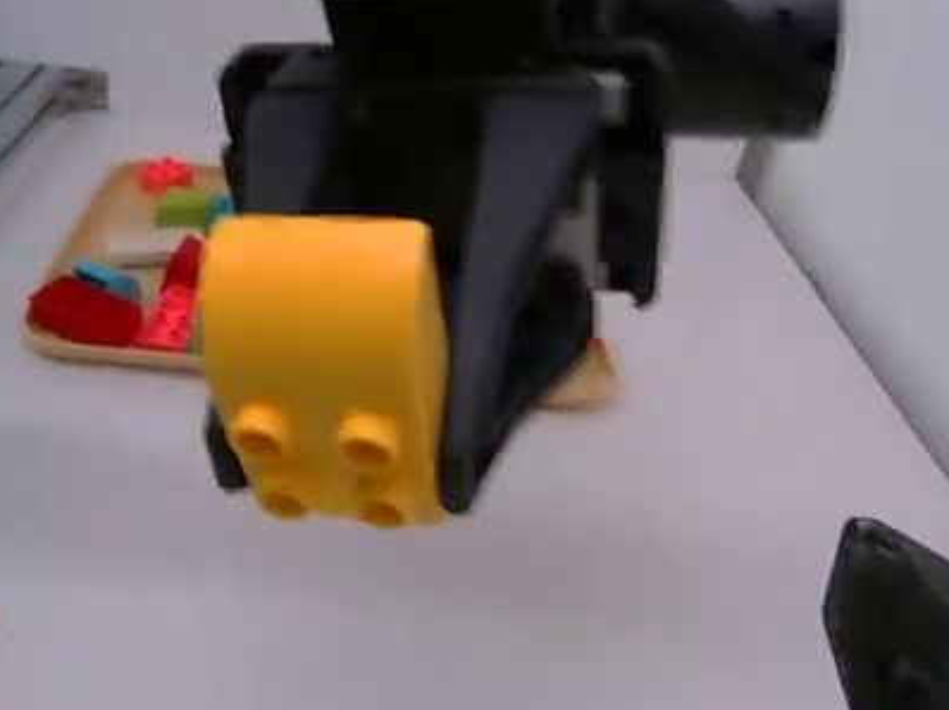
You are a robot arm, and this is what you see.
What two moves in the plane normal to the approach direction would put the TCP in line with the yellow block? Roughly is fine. left: 1 cm, up: 0 cm
